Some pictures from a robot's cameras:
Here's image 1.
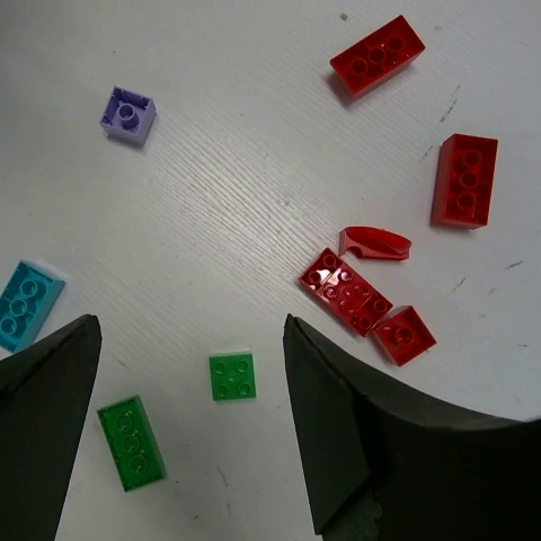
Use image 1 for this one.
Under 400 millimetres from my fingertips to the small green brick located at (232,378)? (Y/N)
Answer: Y
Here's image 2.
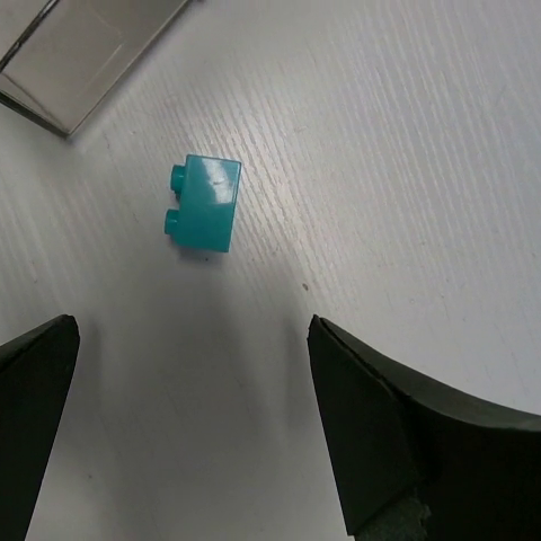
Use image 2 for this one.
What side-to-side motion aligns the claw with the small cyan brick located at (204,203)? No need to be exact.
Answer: right by 4 millimetres
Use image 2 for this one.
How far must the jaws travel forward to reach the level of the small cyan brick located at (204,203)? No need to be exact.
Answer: 33 millimetres
